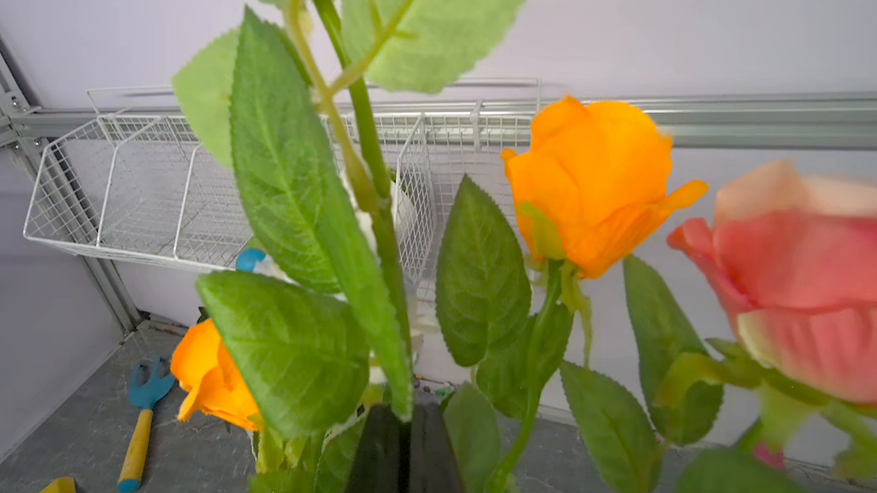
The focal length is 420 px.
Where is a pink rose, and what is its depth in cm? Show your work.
Position in the image: (852, 274)
Opposite edges: (816, 387), (865, 185)
Apparent size = sqrt((865 - 816)^2 + (387 - 185)^2) = 208 px
Actual size ≈ 4.8 cm
Depth = focal length * actual size / apparent size = 420 * 4.8 / 208 = 9.7 cm
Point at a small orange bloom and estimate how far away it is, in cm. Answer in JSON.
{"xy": [588, 179], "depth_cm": 13.9}
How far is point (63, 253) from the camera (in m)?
0.71
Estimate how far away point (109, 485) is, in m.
0.55
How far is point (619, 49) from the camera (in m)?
0.33
